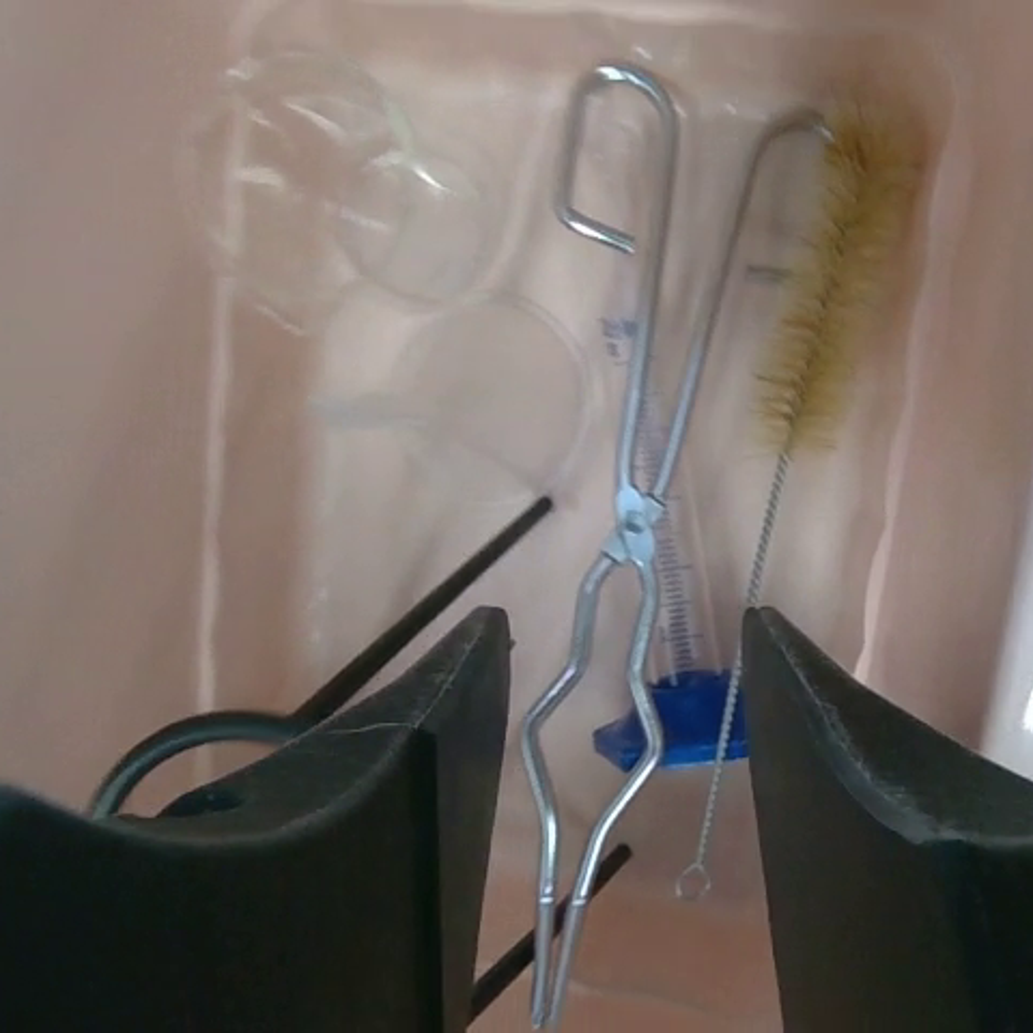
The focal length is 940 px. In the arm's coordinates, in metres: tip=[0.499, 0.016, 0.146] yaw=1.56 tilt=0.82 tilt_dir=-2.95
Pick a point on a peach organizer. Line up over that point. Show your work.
Peach organizer: at (151, 463)
Spot straight below the gripper: (722, 544)
Error right in the image ≈ -0.137 m
Error up in the image ≈ 0.025 m
Image right, in the arm's axes = (cos(yaw), sin(yaw)) = (cos(1.56), sin(1.56)) = (0.011, 1.000)
Image up, in the arm's axes = (-sin(yaw), cos(yaw)) = (-1.000, 0.011)
Move = error right × image right + error up × image up = -0.137 × (0.011, 1.000) + 0.025 × (-1.000, 0.011) = (-0.027, -0.137) m
Target = tip + move = (0.499, 0.016) + (-0.027, -0.137) = (0.472, -0.121) m
Distance to move = √((-0.027)² + (-0.137)²) = 0.140 m
Already lined up (within 0.02 m)? 0.140 ≥ 0.02, so no
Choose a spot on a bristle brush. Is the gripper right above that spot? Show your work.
Bristle brush: at (836, 289)
Spot straight below the gripper: (722, 544)
Error right in the image ≈ 0.032 m
Error up in the image ≈ 0.069 m
Image right, in the arm's axes = (cos(yaw), sin(yaw)) = (cos(1.56), sin(1.56)) = (0.011, 1.000)
Image up, in the arm's axes = (-sin(yaw), cos(yaw)) = (-1.000, 0.011)
Move = error right × image right + error up × image up = 0.032 × (0.011, 1.000) + 0.069 × (-1.000, 0.011) = (-0.069, 0.033) m
Target = tip + move = (0.499, 0.016) + (-0.069, 0.033) = (0.430, 0.049) m
Distance to move = √((-0.069)² + 0.033²) = 0.076 m
Lined up (within 0.02 m)? 0.076 ≥ 0.02, so no
